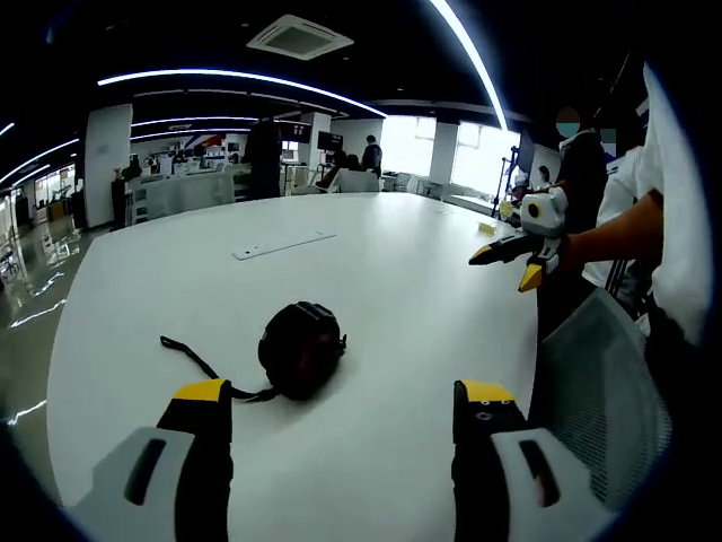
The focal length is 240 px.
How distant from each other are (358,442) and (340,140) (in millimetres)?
4649

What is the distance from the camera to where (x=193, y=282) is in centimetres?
36.8

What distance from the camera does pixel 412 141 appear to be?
219.00 inches

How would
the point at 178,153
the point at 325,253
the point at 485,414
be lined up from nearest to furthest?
the point at 485,414 → the point at 325,253 → the point at 178,153

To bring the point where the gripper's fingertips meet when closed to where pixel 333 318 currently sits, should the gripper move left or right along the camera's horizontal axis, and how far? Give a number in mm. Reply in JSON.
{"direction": "left", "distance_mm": 23}

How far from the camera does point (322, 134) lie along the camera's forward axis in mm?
3711

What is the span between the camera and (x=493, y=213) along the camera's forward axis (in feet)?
8.508

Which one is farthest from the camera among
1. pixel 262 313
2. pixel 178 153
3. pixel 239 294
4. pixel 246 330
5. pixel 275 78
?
pixel 178 153

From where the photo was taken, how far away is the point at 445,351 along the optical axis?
0.986 feet

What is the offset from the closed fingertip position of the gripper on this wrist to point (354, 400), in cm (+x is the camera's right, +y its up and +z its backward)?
(-0.2, -7.0, -10.9)

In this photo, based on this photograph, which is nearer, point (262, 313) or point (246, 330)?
point (246, 330)

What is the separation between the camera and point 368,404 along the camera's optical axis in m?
0.220

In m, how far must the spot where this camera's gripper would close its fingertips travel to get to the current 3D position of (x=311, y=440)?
0.116

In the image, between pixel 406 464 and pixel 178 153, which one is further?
pixel 178 153

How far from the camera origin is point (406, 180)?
221.81 inches

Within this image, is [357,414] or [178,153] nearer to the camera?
[357,414]

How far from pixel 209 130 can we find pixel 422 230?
692.5 cm

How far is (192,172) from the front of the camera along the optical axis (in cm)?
365.0

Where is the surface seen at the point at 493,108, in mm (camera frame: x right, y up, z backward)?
(3103, 3694, -3583)

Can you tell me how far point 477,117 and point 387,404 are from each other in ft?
20.720

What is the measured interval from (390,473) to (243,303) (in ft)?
1.011

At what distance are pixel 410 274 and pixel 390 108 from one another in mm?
6938

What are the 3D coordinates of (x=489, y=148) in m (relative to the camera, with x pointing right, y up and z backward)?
(3.194, 3.002, -4.328)

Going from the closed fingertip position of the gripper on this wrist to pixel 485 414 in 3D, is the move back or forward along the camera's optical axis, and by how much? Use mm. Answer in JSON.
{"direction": "back", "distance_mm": 43}

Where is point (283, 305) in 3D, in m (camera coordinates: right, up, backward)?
(-0.107, -0.045, -0.354)

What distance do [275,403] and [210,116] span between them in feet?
22.827

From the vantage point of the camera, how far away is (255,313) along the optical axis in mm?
327
